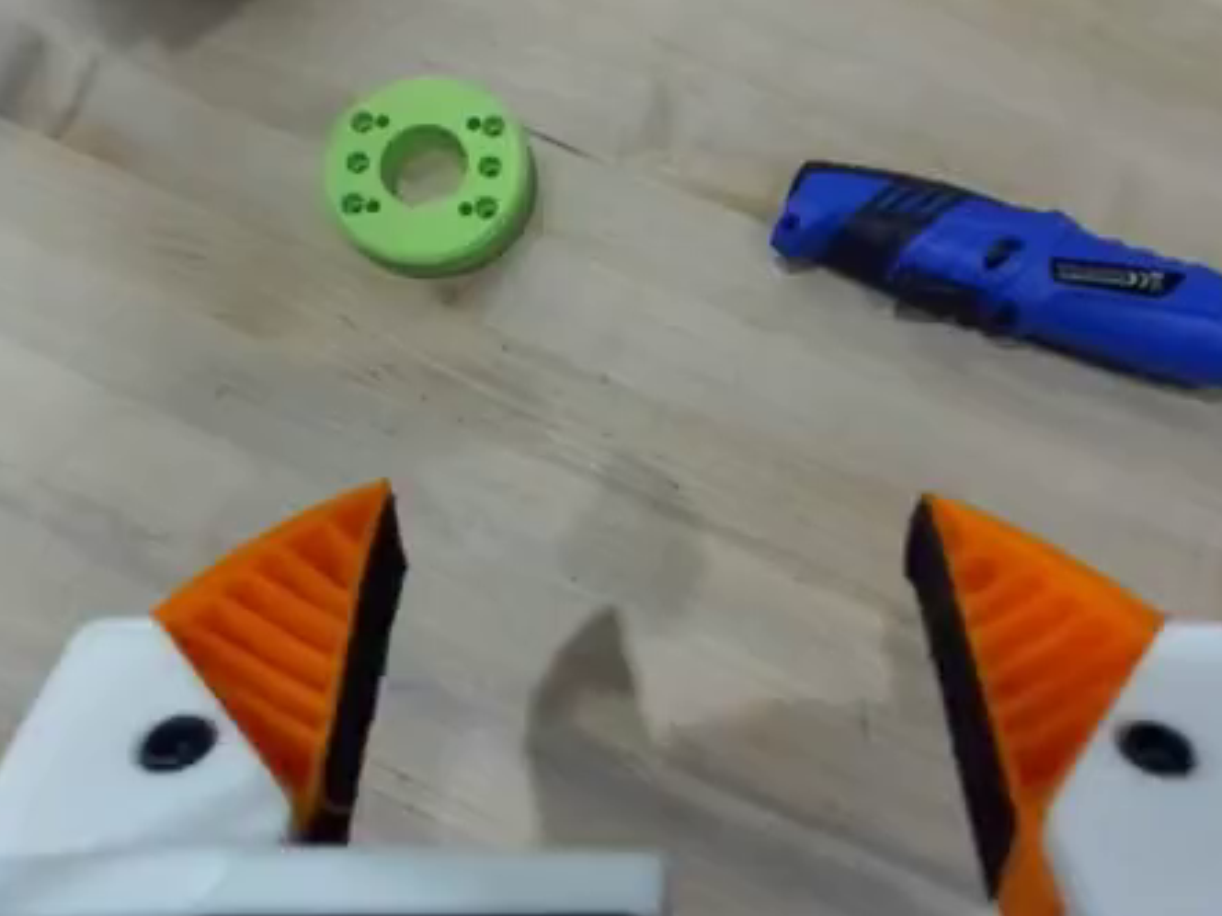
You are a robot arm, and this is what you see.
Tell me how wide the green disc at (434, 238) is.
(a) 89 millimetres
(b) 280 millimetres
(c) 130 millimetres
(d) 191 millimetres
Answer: a
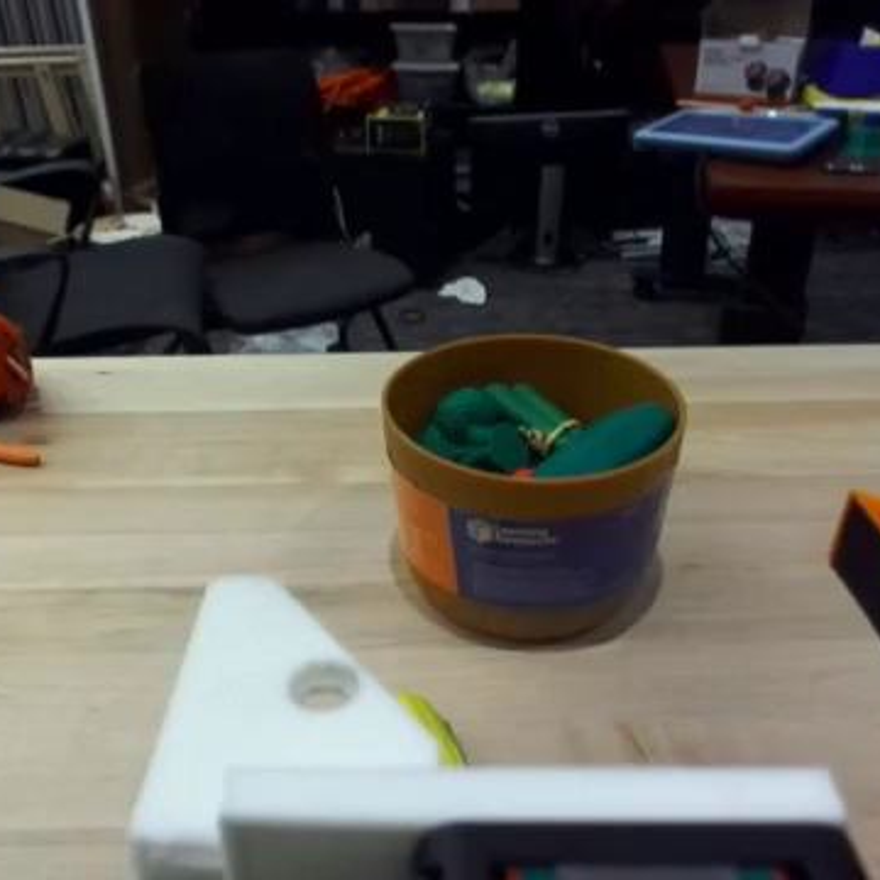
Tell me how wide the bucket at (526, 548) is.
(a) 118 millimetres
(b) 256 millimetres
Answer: a
